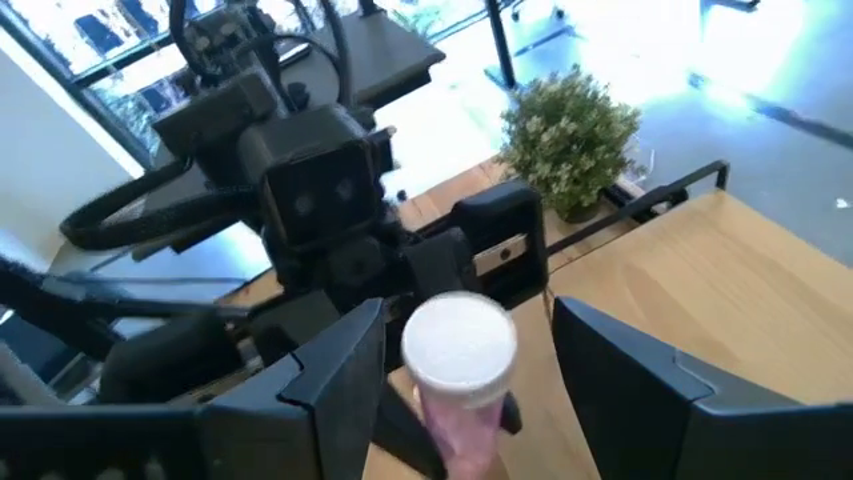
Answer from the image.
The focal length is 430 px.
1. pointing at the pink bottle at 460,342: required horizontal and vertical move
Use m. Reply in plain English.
0.005 metres left and 0.003 metres down, then it's aligned.
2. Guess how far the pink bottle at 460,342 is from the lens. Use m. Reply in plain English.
It's about 0.102 metres away.
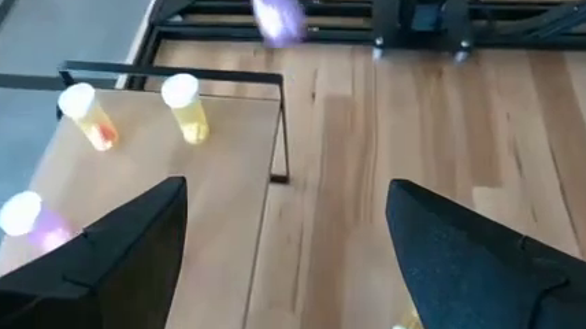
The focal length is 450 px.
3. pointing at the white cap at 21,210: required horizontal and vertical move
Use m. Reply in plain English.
0.162 metres left and 0.094 metres down, then it's aligned.
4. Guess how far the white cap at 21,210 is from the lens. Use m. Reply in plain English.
It's about 0.284 metres away.
